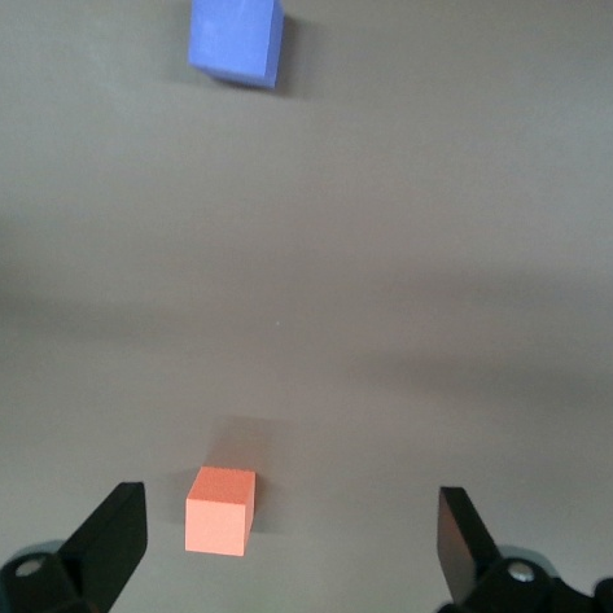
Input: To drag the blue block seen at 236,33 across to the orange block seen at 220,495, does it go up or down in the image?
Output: down
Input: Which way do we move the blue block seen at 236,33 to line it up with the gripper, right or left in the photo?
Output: right
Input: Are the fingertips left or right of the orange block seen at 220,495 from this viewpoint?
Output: right
